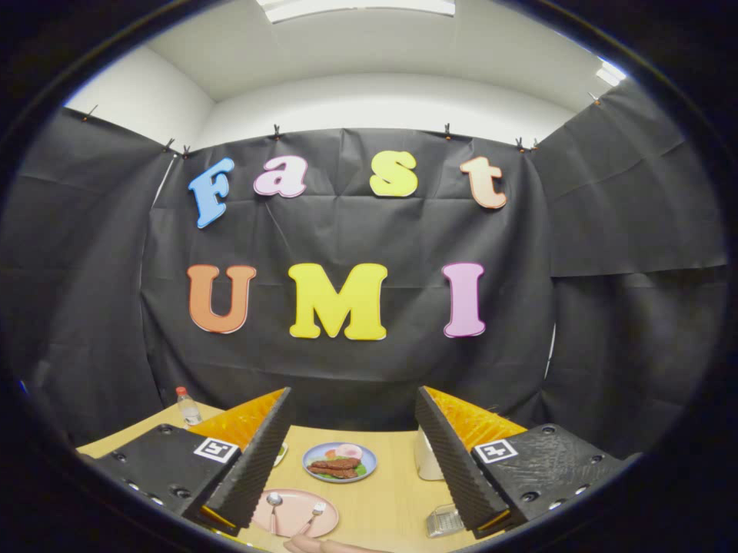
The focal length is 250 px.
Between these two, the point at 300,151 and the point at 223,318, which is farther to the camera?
the point at 300,151

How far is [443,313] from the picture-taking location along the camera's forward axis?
844 millimetres

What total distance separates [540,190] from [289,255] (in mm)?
1093

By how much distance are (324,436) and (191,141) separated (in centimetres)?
188.1

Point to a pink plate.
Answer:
[293, 524]

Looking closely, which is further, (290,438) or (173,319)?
(173,319)

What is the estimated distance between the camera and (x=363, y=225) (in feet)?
2.858

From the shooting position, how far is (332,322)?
2.756ft

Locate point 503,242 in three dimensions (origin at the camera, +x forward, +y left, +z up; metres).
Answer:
(0.841, -0.516, 0.153)

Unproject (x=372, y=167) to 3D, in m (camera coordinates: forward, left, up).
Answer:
(0.897, -0.016, 0.500)

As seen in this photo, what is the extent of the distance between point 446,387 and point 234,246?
1.028 meters

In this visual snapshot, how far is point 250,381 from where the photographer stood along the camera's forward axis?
807 mm

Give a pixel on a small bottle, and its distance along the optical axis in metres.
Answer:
[188, 407], 0.453 metres

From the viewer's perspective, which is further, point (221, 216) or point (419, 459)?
point (221, 216)

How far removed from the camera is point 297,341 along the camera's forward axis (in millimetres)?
830

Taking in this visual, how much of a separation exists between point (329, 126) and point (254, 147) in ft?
1.221

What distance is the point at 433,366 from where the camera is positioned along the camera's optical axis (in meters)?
0.829

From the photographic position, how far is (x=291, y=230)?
86.4cm

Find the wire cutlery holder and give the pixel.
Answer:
(444, 520)

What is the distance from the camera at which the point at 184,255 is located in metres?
0.847
